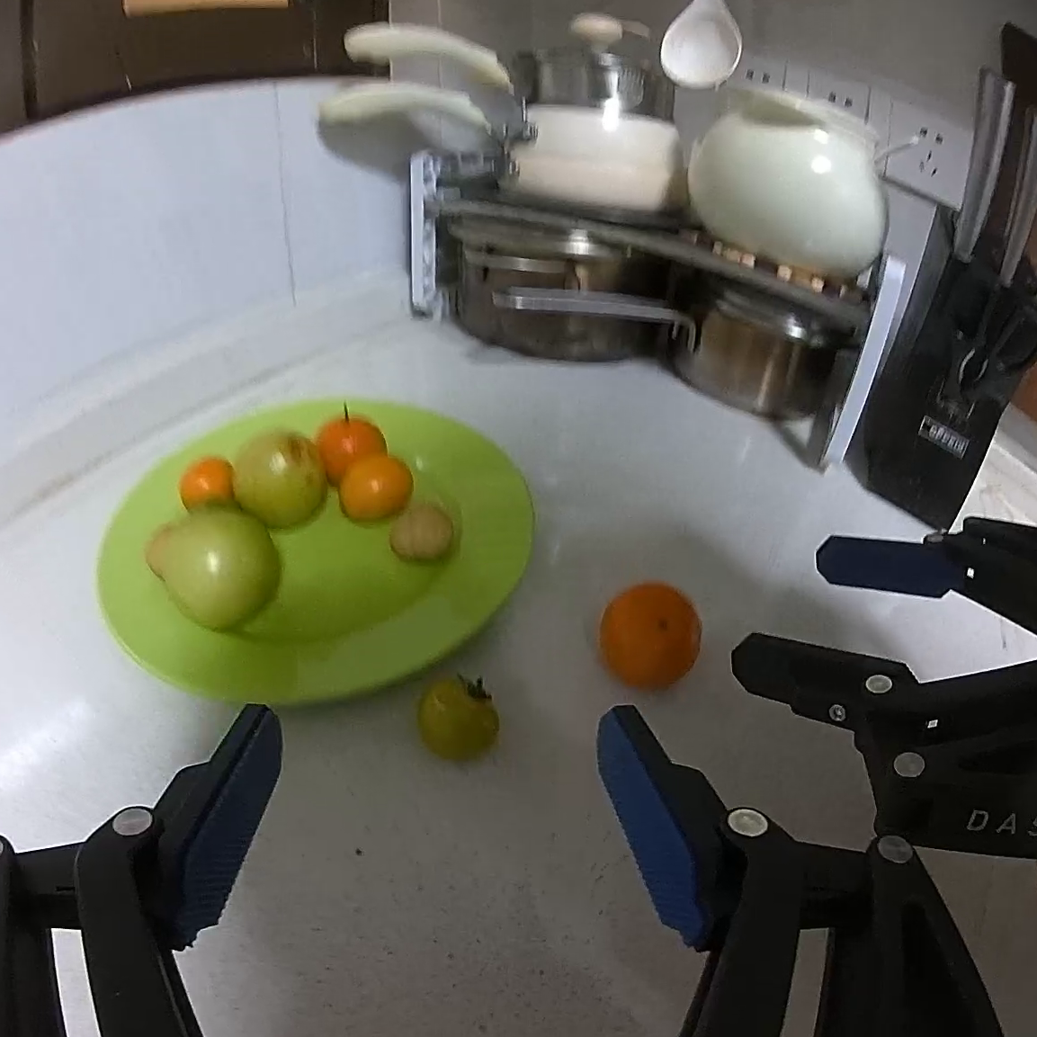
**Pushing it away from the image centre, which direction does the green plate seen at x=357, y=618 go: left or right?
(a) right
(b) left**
(b) left

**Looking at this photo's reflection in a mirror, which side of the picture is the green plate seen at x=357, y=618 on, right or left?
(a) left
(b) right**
(b) right

